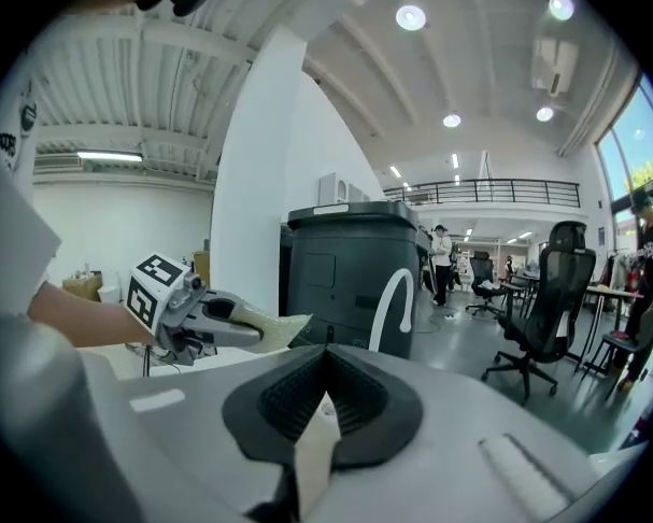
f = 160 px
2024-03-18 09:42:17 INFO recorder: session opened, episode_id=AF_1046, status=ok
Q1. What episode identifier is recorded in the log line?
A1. AF_1046

Q2. How far are the spot at <272, 329> and the surface at <454, 351> from each other?
A2. 1.87 m

Q3. The spot at <272, 329> closer than 0.5 m to the lens?
A3. Yes

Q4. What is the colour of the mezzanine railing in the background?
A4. The railing is black.

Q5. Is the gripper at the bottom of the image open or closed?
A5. The gripper is open.

Q6. distance camera the surface at <441, 179>
A6. 4.27 m

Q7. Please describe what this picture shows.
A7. The picture shows a wide-angle view from a gripper in a bright, high-ceilinged workspace, with a second gripper bearing black-and-white markers on the left, a large dark bin in the middle, and office chairs, desks and people in the background.

